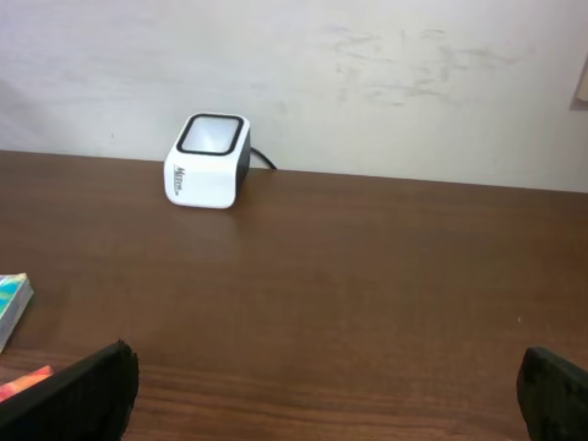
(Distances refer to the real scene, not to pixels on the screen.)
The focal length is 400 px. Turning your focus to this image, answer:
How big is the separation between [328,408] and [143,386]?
130 millimetres

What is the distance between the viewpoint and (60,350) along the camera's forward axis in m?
0.315

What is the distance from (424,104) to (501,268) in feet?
0.918

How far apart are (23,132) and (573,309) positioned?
0.799 meters

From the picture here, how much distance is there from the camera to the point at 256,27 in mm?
549

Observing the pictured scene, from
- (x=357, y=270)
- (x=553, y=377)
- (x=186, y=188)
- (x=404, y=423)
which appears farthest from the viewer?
(x=186, y=188)

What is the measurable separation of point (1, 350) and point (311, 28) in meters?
0.492

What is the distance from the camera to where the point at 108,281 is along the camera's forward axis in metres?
0.389

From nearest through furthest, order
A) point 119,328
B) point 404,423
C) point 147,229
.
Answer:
point 404,423 < point 119,328 < point 147,229

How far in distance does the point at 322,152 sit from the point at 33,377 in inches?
18.21

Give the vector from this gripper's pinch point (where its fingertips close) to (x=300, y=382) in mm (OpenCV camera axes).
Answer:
(-2, 83, 194)

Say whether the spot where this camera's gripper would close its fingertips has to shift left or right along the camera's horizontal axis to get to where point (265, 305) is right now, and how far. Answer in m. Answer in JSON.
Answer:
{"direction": "left", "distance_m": 0.033}

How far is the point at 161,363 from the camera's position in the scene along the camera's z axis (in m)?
0.305

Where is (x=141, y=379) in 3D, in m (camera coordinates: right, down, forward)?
(-0.108, 0.113, 0.292)

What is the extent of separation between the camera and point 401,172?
24.90 inches

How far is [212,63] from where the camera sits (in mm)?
579

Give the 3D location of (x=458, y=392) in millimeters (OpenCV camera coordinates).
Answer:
(120, 126, 280)

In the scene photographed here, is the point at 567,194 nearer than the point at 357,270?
No

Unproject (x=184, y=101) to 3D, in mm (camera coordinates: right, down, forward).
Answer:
(-164, -180, 612)

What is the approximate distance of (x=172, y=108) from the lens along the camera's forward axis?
619mm

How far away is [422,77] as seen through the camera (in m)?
0.558

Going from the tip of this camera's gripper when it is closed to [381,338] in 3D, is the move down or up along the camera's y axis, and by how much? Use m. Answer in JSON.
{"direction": "down", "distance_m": 0.064}

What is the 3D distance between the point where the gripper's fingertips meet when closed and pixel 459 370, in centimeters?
25.0

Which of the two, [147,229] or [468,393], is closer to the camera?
[468,393]

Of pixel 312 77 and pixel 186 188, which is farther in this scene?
pixel 312 77

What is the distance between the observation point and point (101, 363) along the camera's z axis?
84 mm

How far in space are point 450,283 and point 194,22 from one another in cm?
47.6
